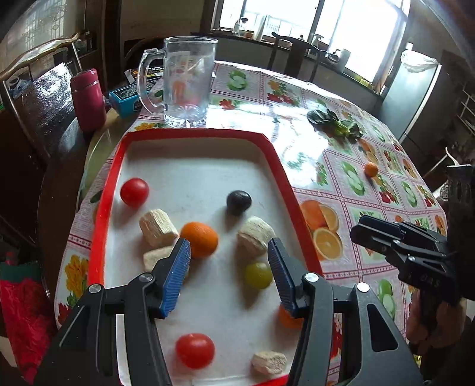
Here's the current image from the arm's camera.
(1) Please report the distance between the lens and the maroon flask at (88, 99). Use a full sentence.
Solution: The maroon flask at (88, 99) appears at a camera distance of 25.1 cm.
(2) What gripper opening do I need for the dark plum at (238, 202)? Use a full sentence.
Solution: The width of the dark plum at (238, 202) is 2.8 cm.
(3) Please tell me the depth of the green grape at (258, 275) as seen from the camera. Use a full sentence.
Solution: The green grape at (258, 275) lies at roughly 14.8 cm from the camera.
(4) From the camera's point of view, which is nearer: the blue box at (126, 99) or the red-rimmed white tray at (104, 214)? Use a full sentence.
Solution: Of the red-rimmed white tray at (104, 214) and the blue box at (126, 99), the one nearer the lens is the red-rimmed white tray.
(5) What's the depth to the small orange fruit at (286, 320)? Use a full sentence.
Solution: The estimated depth of the small orange fruit at (286, 320) from the camera is 12.6 cm.
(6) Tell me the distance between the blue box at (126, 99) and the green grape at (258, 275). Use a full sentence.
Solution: The distance separating the blue box at (126, 99) and the green grape at (258, 275) is roughly 35.5 cm.
